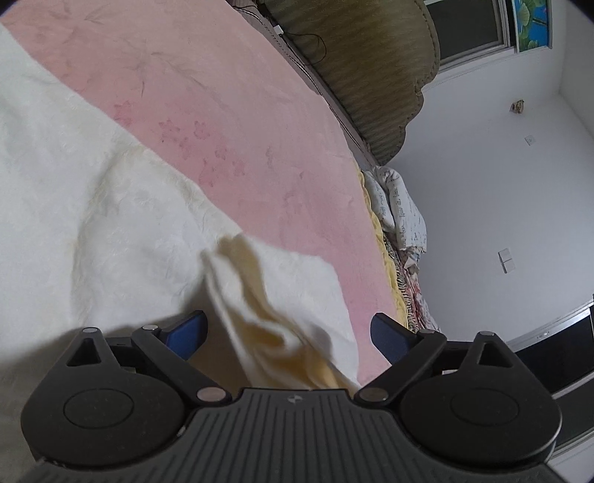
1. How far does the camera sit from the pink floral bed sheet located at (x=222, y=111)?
Approximately 25.9 cm
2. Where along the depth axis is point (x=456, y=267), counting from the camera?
Approximately 183.9 cm
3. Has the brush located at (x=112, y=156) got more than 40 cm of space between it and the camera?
There isn't a brush in this view.
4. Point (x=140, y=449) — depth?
Approximately 4.0 cm
